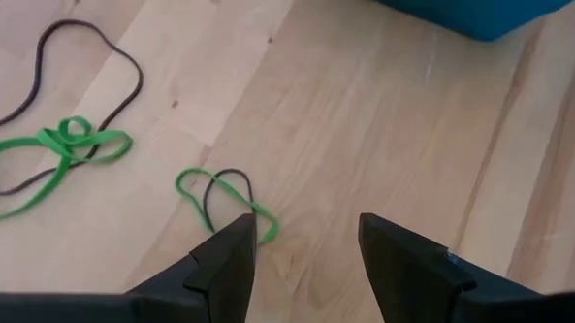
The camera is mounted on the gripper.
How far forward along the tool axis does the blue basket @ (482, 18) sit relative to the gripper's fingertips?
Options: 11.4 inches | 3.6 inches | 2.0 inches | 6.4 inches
6.4 inches
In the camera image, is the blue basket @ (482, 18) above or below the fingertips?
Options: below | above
above
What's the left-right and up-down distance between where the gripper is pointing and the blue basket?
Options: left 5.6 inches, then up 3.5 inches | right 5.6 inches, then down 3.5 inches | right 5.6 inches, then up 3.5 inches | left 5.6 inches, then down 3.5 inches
right 5.6 inches, then up 3.5 inches
